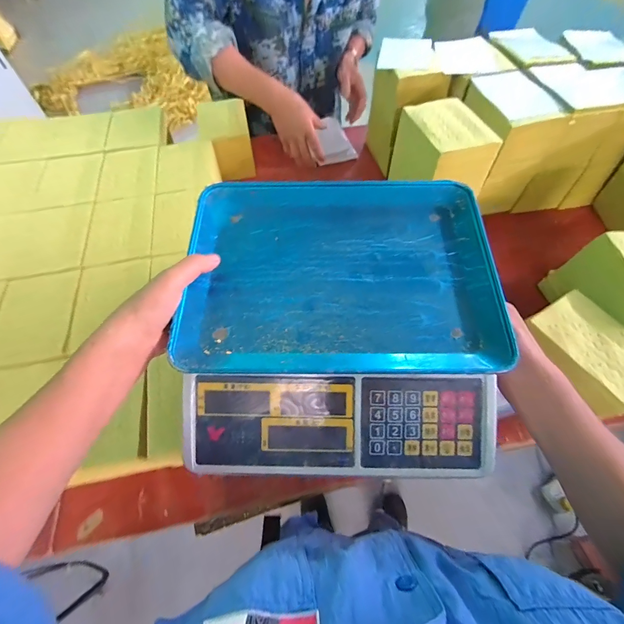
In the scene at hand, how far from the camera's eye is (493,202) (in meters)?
0.73

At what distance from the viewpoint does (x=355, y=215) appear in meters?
0.38

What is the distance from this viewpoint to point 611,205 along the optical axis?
2.305 ft

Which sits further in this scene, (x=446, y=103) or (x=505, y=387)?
(x=446, y=103)

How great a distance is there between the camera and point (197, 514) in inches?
18.12

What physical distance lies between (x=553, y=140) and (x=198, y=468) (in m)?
0.80

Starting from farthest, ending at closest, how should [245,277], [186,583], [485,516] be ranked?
[485,516], [186,583], [245,277]

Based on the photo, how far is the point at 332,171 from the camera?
0.83 m

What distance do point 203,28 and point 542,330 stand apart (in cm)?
81.4

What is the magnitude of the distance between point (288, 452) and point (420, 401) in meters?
0.14

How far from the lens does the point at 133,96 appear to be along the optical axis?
2197 mm

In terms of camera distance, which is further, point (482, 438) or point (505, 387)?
point (505, 387)

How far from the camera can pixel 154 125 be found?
0.73 metres

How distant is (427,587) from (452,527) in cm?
123.4

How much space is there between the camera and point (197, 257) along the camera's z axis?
326mm

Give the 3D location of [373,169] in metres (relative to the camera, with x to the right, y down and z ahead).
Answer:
(0.160, -0.373, 0.832)

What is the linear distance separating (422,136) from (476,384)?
17.60 inches

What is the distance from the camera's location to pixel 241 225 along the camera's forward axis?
0.39 meters

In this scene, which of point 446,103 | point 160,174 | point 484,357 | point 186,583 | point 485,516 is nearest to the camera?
point 484,357

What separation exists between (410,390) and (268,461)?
0.542 ft

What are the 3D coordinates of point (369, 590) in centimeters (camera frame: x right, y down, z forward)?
(4.2, 20.4, 23.3)

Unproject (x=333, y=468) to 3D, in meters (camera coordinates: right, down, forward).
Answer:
(0.023, 0.163, 0.331)

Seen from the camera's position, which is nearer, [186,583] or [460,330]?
[460,330]
